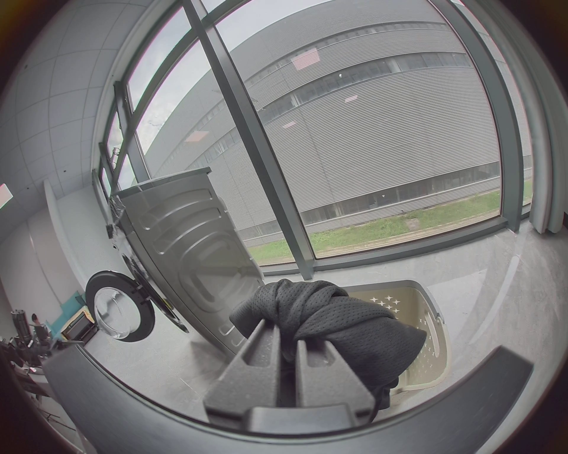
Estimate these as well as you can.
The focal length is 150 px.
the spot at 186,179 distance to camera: 0.50 metres
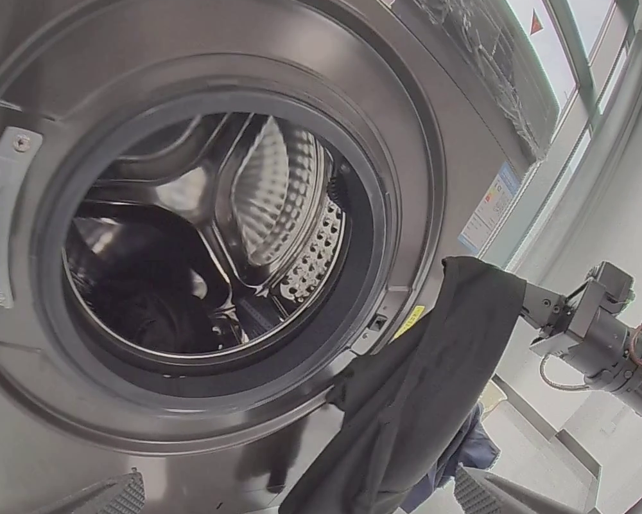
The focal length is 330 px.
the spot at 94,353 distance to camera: 0.25 metres
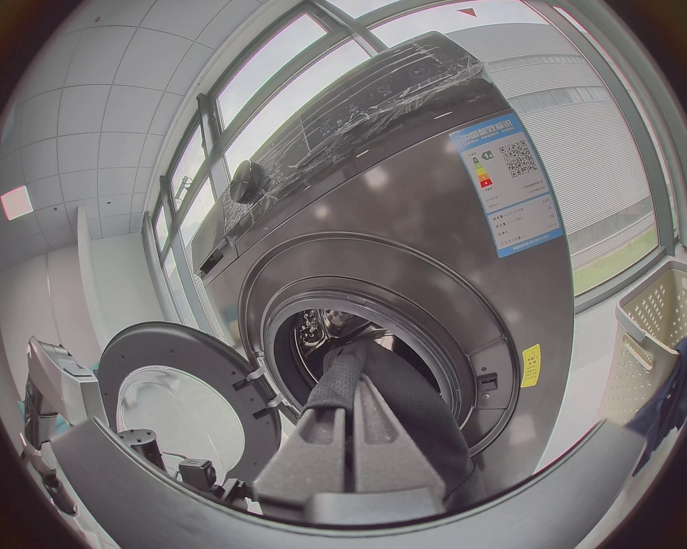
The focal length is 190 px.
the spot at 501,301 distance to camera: 0.13 metres
